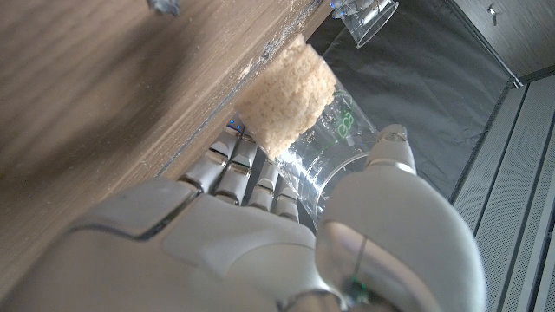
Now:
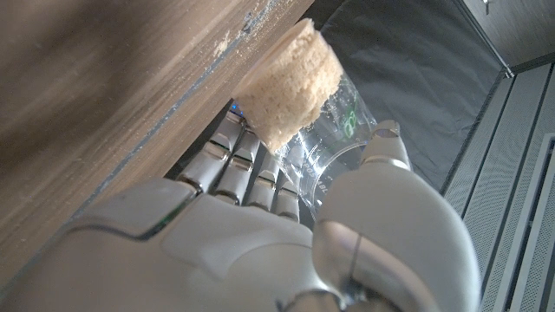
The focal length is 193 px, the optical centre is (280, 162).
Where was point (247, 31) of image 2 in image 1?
[265, 57]
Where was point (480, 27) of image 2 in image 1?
[485, 39]
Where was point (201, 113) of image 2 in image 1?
[223, 125]
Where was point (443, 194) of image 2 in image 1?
[452, 202]
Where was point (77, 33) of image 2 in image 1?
[167, 75]
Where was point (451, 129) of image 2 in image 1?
[459, 138]
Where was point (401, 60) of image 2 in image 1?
[406, 73]
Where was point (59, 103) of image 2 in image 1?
[146, 120]
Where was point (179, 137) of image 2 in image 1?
[204, 146]
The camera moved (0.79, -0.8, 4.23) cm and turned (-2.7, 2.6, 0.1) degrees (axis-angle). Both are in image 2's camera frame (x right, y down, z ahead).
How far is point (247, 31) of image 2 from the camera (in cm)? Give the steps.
Same point in image 1: (265, 57)
Lens distortion: small, but non-square pixels can throw off triangulation
Depth ≈ 29.3 cm
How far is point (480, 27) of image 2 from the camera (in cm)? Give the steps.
Same point in image 1: (485, 39)
Lens distortion: small, but non-square pixels can throw off triangulation
Depth ≈ 86.1 cm
